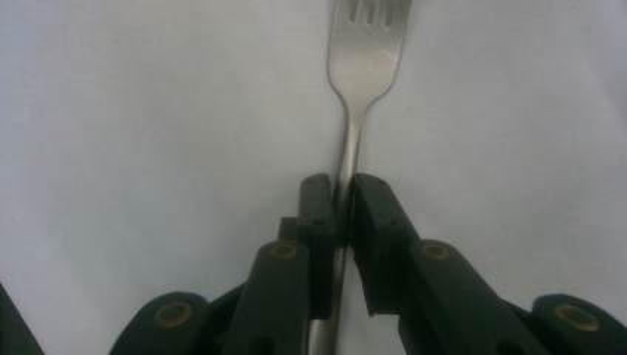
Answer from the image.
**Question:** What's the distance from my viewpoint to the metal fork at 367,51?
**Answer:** Roughly 11 cm.

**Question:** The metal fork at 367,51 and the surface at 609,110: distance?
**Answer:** Roughly 8 cm.

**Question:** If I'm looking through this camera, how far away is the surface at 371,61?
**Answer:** Roughly 11 cm.

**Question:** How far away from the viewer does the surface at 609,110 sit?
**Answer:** Roughly 11 cm.

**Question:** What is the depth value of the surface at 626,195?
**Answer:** Roughly 11 cm.

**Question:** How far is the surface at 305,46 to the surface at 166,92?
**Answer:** Roughly 5 cm.

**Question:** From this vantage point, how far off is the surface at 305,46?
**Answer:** Roughly 11 cm.

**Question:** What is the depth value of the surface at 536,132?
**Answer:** Roughly 11 cm.

